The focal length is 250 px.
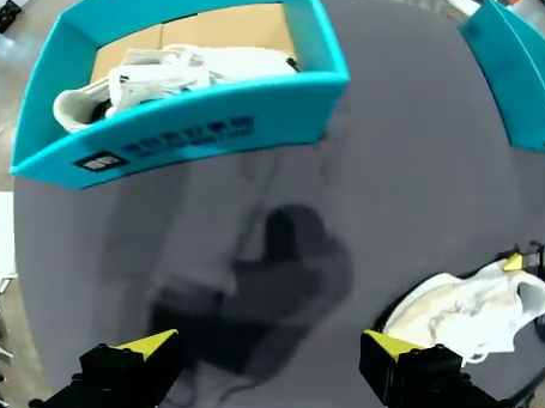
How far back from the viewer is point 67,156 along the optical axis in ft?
0.652

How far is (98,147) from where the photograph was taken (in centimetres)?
20.9

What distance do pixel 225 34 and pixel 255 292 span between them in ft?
1.276

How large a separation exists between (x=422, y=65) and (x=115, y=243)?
561 mm

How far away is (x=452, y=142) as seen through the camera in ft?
1.042

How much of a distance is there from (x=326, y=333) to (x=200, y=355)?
0.560 feet

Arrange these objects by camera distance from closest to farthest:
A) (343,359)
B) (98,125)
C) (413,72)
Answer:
(98,125), (343,359), (413,72)

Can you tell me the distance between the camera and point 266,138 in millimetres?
283

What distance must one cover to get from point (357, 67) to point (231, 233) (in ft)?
1.003

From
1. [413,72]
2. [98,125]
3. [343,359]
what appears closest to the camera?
[98,125]

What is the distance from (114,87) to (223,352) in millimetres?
342

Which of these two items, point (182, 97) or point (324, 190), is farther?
point (324, 190)

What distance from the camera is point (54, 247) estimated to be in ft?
0.991

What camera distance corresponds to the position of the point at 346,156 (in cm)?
31.4

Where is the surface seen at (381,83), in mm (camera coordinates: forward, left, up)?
(329, -162, 189)

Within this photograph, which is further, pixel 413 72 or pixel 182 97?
pixel 413 72

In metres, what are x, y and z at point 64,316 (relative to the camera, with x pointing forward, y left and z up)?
(0.288, 0.356, -0.174)

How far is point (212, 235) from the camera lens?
11.91 inches

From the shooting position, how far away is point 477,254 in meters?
0.297

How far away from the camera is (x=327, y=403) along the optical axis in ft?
0.891

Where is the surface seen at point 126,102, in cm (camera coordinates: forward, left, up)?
(21.3, 14.7, 10.9)

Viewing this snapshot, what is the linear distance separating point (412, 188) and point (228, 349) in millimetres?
329
